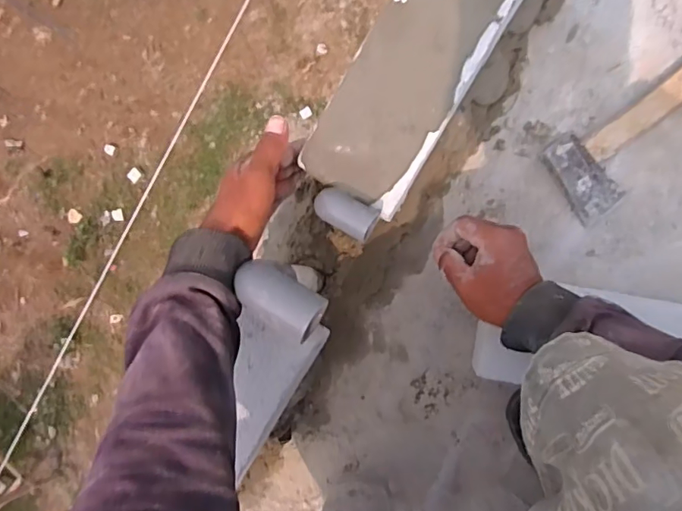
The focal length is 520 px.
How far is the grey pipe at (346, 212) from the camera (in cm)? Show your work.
Edges: (315, 197), (373, 228)
Actual span: about 5.8 cm
Span in the image = sqrt((373 - 315)^2 + (228 - 197)^2) = 66 px
Distance from the camera = focal length * actual span / span in the image = 520 * 5.8 / 66 = 45.7 cm
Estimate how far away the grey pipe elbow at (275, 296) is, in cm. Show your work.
Edges: (239, 269), (321, 320)
Actual span: about 7.7 cm
Span in the image = sqrt((321 - 239)^2 + (320 - 269)^2) = 97 px
Distance from the camera = focal length * actual span / span in the image = 520 * 7.7 / 97 = 41.3 cm
